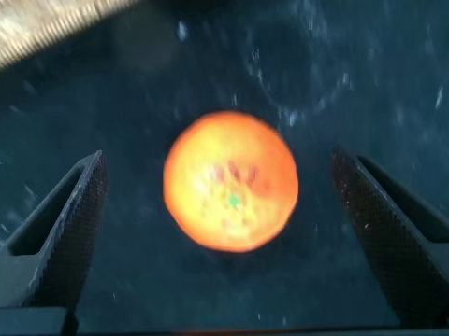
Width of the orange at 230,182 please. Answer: Approximately 6.7 centimeters.
